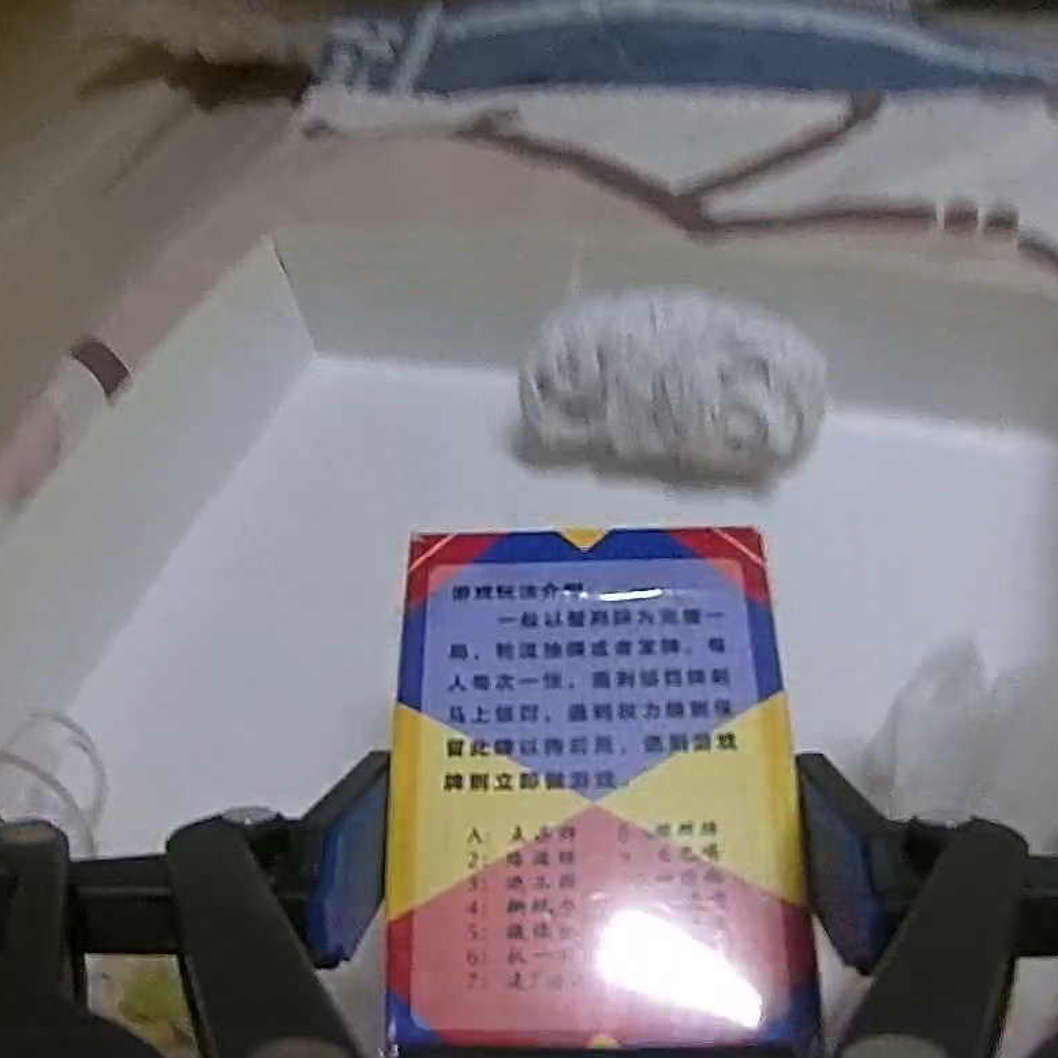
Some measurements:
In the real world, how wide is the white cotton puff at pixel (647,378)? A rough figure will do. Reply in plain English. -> I'd put it at 47 millimeters.
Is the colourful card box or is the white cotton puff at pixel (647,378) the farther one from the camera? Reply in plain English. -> The white cotton puff, I'd say.
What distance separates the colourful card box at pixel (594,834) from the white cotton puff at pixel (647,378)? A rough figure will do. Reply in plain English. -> About 154 millimeters.
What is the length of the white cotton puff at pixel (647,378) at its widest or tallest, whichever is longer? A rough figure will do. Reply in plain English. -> Maybe 80 millimeters.
